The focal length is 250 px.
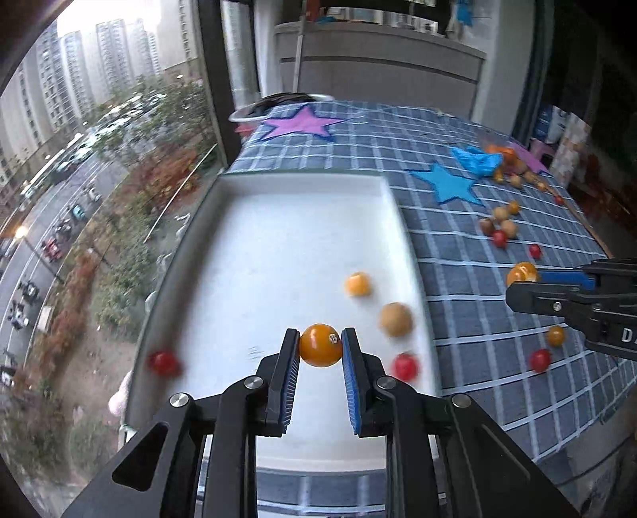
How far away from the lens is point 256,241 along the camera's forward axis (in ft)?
0.806

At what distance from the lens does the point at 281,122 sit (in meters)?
0.475

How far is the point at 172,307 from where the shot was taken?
0.608ft

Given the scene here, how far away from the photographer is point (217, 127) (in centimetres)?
85.4

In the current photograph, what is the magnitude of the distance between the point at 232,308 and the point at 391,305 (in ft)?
0.430

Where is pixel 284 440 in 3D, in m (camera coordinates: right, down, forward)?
(-0.025, 0.114, 0.137)

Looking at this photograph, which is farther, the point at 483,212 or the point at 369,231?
the point at 483,212

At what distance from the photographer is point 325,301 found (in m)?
0.203

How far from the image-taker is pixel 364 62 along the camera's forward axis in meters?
0.937

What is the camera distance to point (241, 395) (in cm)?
7.0

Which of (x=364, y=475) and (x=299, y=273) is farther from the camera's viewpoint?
(x=299, y=273)

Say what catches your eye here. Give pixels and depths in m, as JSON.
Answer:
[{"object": "orange tomato", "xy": [321, 345], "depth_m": 0.110}, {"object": "bench", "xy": [470, 311], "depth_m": 0.197}]

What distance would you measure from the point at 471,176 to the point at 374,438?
1.352ft

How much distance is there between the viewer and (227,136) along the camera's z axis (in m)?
0.897

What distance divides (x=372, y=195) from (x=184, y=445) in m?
0.301

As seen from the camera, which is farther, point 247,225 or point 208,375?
point 247,225

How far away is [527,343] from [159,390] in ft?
1.096

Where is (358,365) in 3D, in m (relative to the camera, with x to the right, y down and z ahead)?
(0.015, 0.036, 0.090)
